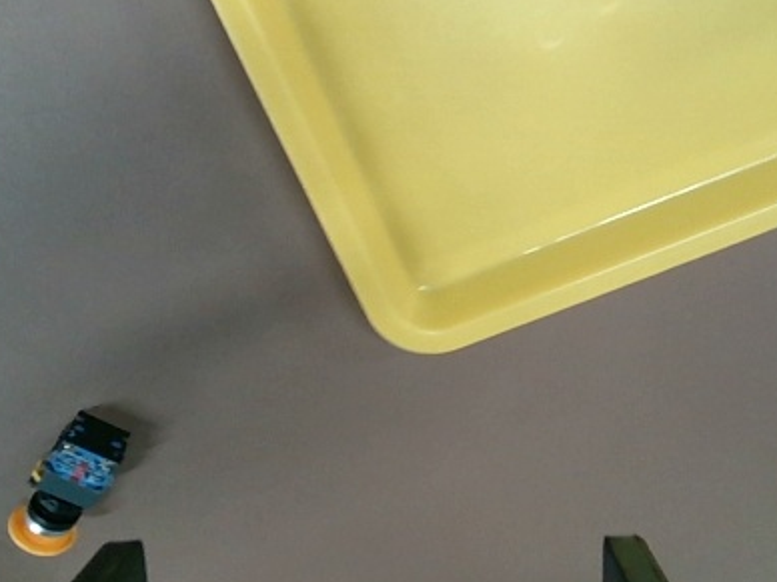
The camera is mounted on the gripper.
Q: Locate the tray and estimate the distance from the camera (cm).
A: (623, 47), 37.9 cm
